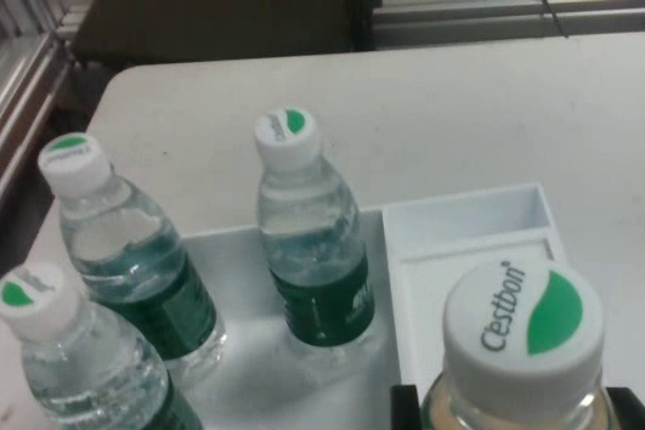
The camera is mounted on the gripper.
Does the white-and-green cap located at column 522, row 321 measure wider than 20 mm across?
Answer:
Yes
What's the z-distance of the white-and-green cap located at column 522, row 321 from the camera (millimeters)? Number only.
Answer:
142
